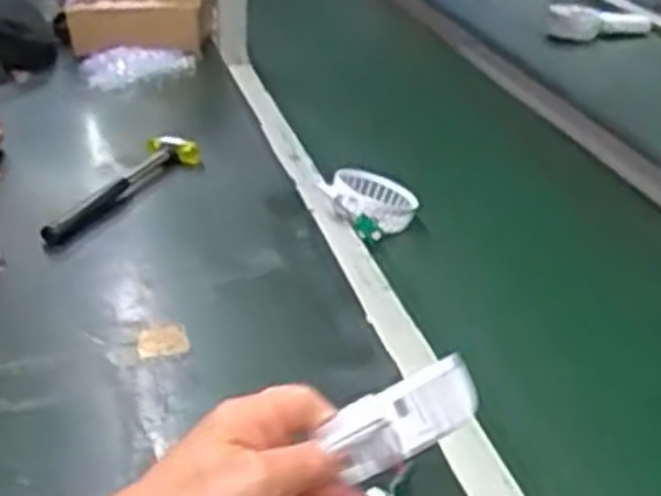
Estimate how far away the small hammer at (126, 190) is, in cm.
103.1
